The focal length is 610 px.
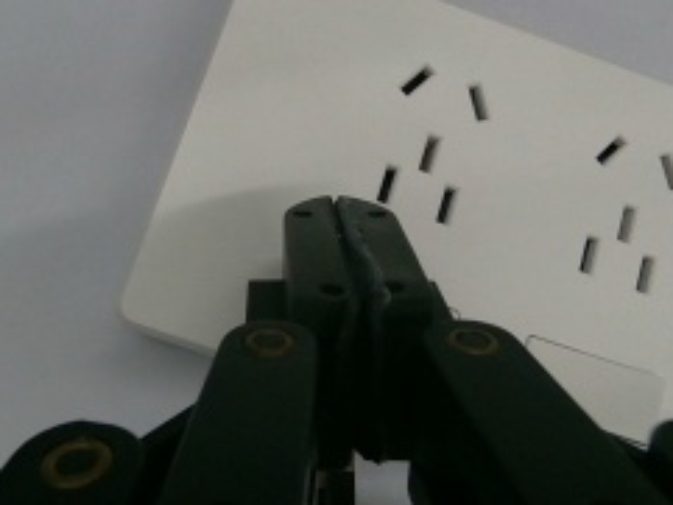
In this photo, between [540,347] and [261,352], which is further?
[540,347]

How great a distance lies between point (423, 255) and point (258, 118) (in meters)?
0.04

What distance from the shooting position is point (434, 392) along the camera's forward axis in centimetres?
7.3

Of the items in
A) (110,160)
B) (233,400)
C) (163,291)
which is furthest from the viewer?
(110,160)

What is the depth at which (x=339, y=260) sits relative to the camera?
0.09 meters

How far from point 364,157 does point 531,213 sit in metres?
0.04

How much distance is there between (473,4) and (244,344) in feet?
0.41

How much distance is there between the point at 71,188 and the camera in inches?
5.34

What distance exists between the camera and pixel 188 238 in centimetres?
11.4

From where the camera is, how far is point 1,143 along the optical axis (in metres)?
0.13

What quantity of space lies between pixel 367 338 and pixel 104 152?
3.49 inches

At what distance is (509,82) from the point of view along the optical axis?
13.0 cm

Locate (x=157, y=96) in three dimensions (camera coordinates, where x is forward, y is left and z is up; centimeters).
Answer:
(14.2, 4.3, 3.7)

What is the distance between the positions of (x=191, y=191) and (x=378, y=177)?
1.46 inches

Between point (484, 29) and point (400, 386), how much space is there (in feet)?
0.28

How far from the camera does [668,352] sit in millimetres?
127

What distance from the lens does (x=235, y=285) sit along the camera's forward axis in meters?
0.12

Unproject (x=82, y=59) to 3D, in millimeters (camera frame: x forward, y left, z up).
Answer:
(140, 61, 46)

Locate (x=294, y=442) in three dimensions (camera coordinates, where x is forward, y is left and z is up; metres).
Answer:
(0.059, 0.004, -0.018)

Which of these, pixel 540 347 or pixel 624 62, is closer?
pixel 540 347

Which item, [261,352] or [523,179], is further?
[523,179]

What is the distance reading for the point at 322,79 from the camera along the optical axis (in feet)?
0.41

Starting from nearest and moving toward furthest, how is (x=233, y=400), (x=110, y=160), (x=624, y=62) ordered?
1. (x=233, y=400)
2. (x=110, y=160)
3. (x=624, y=62)
